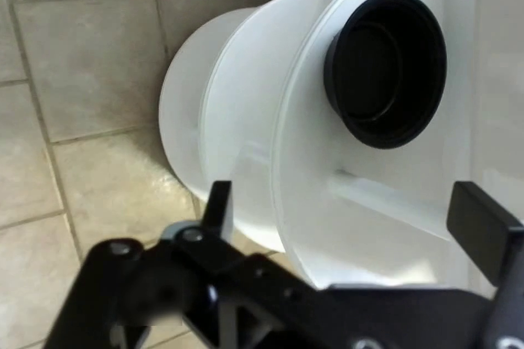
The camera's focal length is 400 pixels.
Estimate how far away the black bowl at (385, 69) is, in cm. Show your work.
True size ~ 17.2 cm
Opposite edges: (347, 127), (431, 12)
Apparent size = sqrt((431 - 347)**2 + (127 - 12)**2) = 142 px
Depth = focal length * true size / apparent size = 400 * 17.2 / 142 = 48.5 cm
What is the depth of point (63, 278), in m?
0.96
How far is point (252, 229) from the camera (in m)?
0.78
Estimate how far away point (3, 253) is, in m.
0.89
